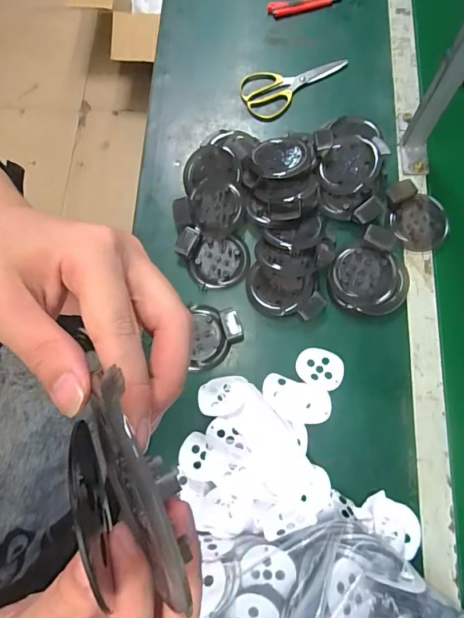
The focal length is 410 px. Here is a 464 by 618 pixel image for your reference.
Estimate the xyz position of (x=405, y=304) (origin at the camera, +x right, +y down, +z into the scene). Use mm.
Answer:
(233, -7, 541)

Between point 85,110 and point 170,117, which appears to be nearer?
point 170,117

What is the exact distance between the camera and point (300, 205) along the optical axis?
1.843ft

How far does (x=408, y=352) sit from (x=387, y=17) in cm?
59.7

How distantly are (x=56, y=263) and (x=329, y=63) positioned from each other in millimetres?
691

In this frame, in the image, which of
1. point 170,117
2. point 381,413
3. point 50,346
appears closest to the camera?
point 50,346

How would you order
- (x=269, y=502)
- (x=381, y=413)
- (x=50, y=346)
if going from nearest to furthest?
(x=50, y=346) → (x=269, y=502) → (x=381, y=413)

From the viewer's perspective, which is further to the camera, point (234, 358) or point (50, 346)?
point (234, 358)

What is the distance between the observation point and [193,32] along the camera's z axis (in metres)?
0.716

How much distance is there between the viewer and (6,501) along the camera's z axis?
0.825ft

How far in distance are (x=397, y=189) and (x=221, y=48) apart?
1.313 feet

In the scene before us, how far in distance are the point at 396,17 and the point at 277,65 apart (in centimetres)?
23.6

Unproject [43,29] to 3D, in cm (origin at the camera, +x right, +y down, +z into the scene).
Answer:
(-78.2, -116.2, 167.0)

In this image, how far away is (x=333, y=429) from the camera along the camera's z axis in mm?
560

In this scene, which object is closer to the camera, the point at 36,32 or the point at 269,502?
the point at 269,502

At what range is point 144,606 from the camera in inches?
6.13

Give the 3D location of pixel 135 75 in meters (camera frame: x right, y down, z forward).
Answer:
(-0.371, -0.900, 1.545)

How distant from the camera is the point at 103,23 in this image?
4.886ft

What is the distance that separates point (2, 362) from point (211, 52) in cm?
65.7

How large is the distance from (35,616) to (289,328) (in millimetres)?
442

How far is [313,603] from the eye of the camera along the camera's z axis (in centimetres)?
40.2

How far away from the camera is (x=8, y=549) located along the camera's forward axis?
0.844 feet

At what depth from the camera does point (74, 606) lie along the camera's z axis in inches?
6.20
